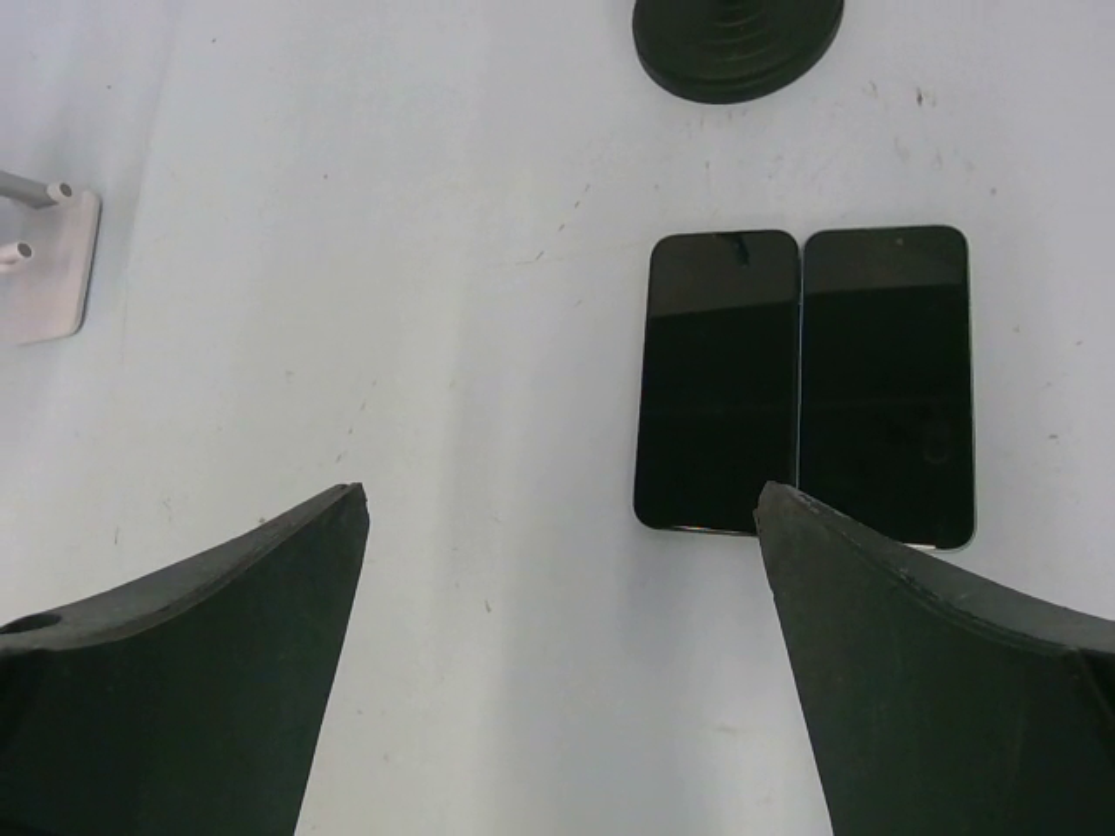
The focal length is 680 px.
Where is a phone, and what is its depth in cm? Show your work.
Position in the image: (718, 404)
Endpoints: (711, 530), (724, 233)
Apparent size = √((724 - 711)² + (530 - 233)²) = 297 px
Real size ≈ 14.5 cm
Depth = focal length · real size / apparent size = 680 · 14.5 / 297 = 33.2 cm
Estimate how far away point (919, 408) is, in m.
0.290
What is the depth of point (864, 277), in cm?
31.0
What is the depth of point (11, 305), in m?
0.484
